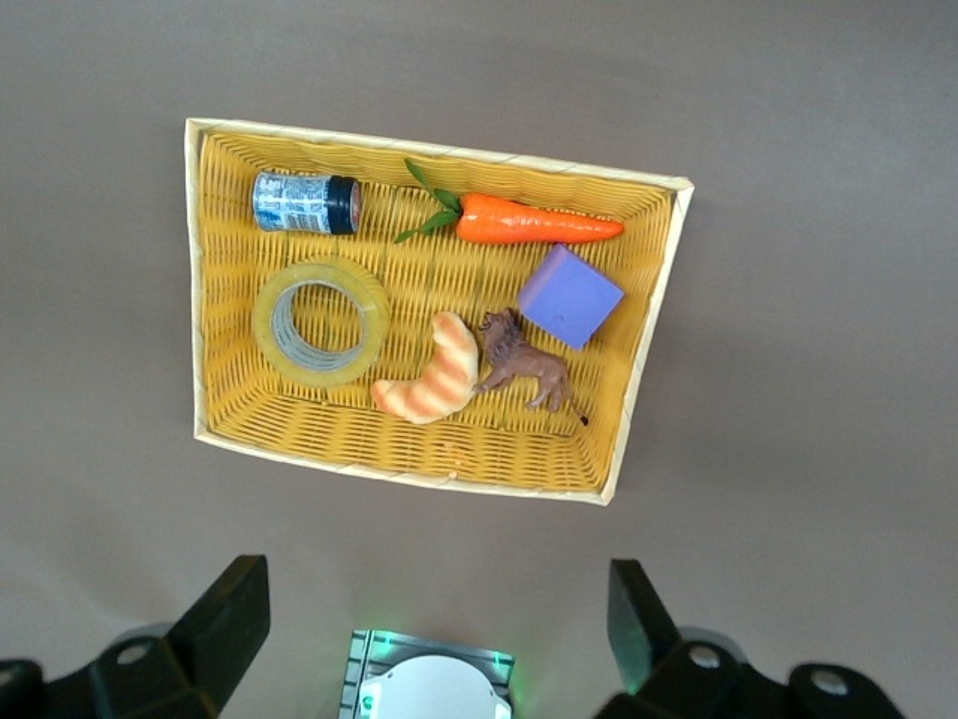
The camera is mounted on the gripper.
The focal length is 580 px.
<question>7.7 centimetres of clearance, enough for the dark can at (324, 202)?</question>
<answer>Yes.</answer>
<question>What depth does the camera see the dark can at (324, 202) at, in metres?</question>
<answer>0.462 metres.</answer>
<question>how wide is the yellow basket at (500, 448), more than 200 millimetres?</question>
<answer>Yes.</answer>
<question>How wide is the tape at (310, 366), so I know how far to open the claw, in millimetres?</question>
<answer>115 millimetres.</answer>
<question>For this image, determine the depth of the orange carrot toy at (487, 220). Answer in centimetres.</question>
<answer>47.9 centimetres.</answer>
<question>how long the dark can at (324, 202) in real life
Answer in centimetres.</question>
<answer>8.5 centimetres.</answer>
